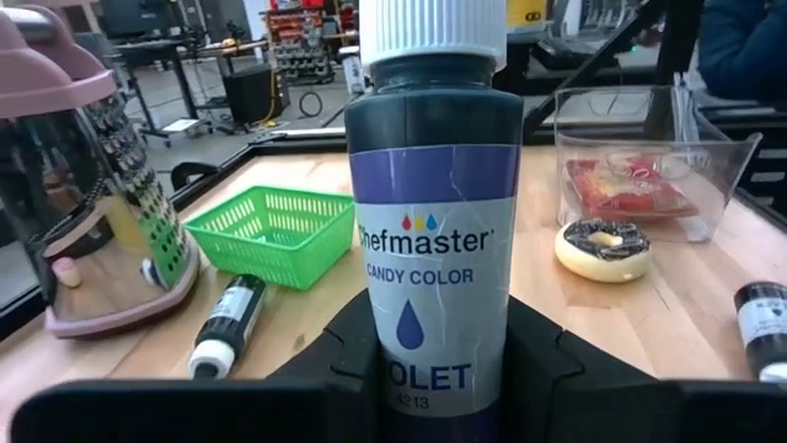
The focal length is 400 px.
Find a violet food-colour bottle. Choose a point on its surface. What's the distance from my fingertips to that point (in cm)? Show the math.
Where the fingertips would meet: pixel (433, 295), depth ≈ 11.0 cm
Violet food-colour bottle: pixel (435, 124), depth ≈ 5.9 cm
Forward = object depth - fingertip depth = 5.9 - 11.0 = -5.1 cm
Right of the fingertips ≈ -0.4 cm
Down from the fingertips ≈ -3.4 cm
Total distance = √(forward² + right² + down²) = √((-5.1)² + (-0.4)² + (-3.4)²) = 6.1 cm
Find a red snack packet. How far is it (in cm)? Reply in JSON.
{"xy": [624, 191], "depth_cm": 40.3}
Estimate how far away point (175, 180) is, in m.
0.644
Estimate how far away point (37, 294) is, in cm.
38.3
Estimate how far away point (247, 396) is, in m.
0.035
